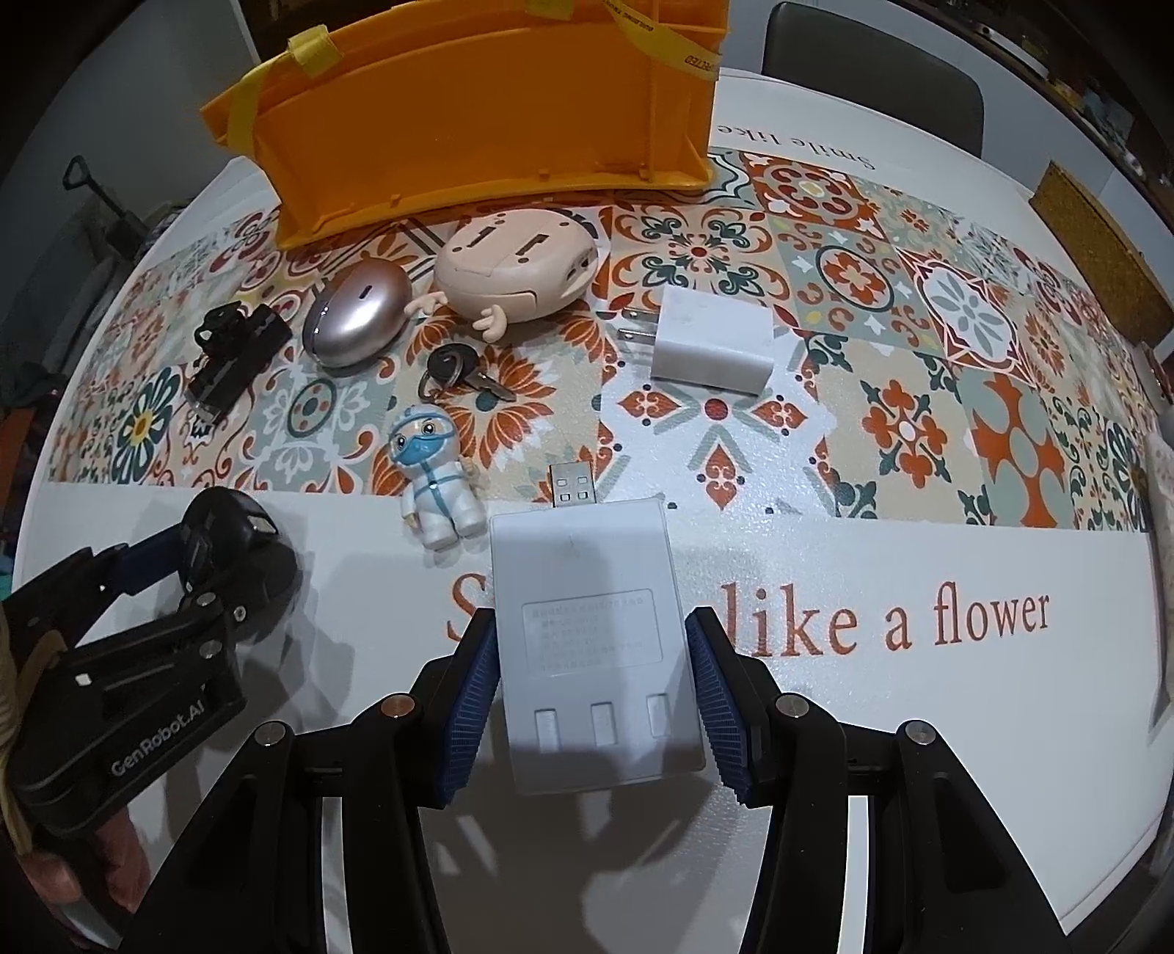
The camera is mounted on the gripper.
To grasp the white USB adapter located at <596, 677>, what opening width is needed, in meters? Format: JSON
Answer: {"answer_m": 0.046}
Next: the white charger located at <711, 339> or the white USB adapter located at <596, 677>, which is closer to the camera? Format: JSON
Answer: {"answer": "white USB adapter"}
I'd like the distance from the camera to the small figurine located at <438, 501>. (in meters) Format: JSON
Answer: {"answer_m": 0.145}
